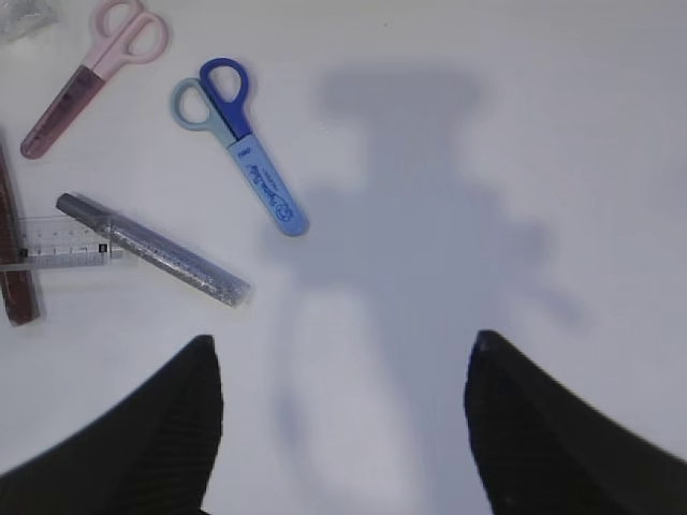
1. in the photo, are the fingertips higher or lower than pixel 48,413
The fingertips are higher in the photo.
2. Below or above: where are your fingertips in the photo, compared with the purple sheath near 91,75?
In the photo, the fingertips are below the purple sheath near 91,75.
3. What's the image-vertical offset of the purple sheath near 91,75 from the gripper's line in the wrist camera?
2.7 cm up relative to the gripper axis.
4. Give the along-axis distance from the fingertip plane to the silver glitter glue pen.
About 18.8 cm along the axis.
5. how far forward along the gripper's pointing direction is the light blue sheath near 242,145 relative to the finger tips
21.8 cm in the pointing direction.
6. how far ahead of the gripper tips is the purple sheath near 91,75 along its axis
The purple sheath near 91,75 is 25.7 cm ahead.
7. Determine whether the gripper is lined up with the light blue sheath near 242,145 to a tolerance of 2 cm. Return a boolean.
False
